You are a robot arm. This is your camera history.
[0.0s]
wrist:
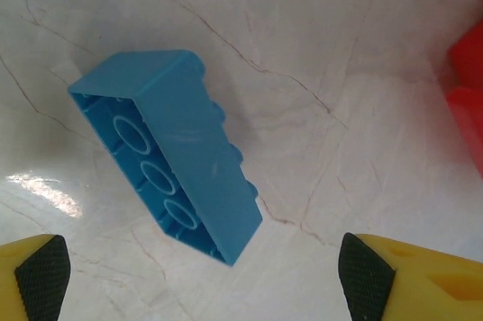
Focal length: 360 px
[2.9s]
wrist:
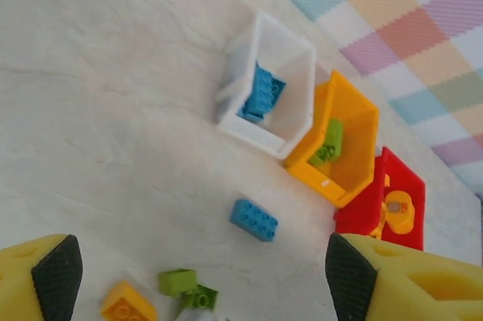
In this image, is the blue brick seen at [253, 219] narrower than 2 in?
yes
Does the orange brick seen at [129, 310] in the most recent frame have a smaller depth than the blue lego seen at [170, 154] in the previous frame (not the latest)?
no
